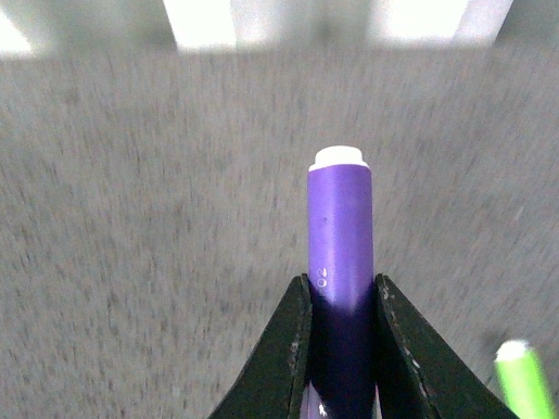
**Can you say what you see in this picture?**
A black gripper is around a purple, marker-like cylinder with a white end, above a speckled grey surface, with a blurry bright green object with a white end at the lower right.

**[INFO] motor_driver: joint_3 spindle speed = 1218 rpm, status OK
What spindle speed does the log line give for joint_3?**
The log gives a spindle speed of 1218 rpm for joint_3.

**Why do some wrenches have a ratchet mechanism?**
A ratchet lets you keep turning a fastener by swinging the handle back and forth without taking the wrench off.

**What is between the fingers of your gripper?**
A purple, marker-like cylinder with a white end is between your gripper's fingers.

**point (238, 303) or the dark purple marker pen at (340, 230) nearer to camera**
the dark purple marker pen at (340, 230)

